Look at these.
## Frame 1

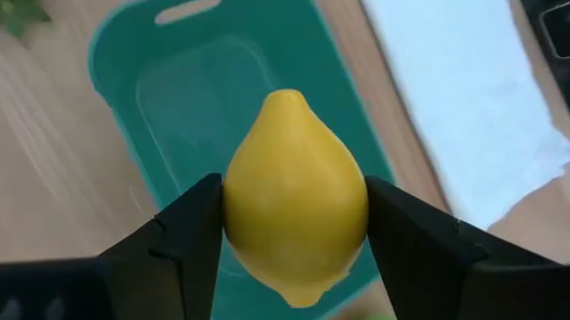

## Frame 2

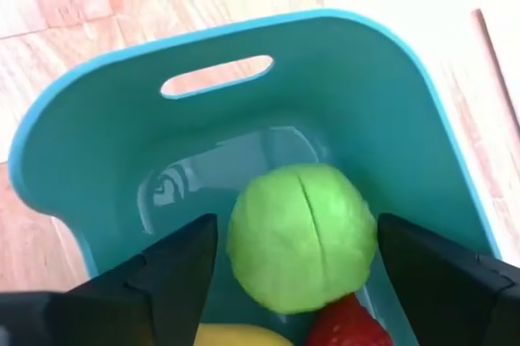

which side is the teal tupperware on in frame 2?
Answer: left
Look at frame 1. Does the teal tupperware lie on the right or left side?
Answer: left
